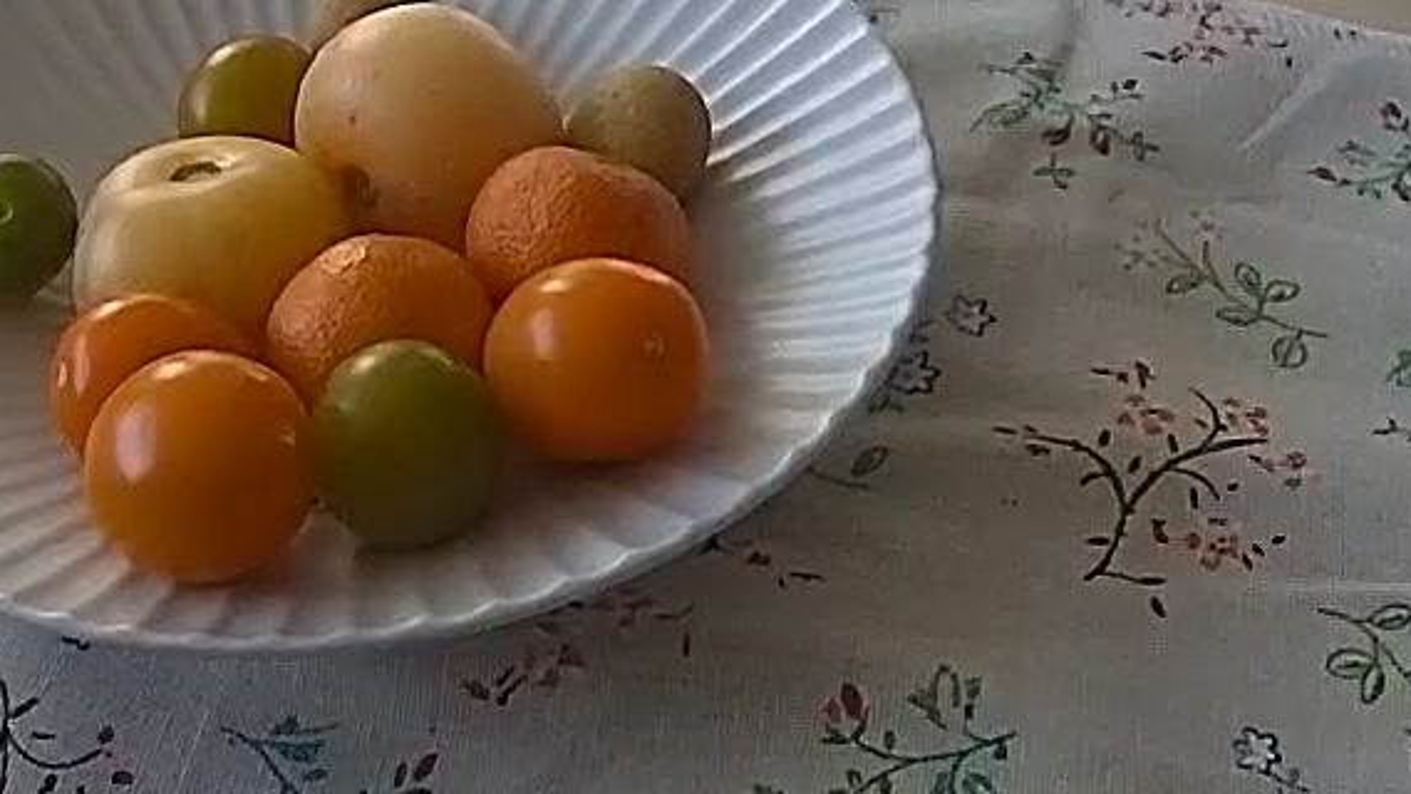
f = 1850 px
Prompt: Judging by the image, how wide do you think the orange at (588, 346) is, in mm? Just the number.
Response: 33

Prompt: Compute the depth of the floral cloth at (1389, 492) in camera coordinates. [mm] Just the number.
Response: 320

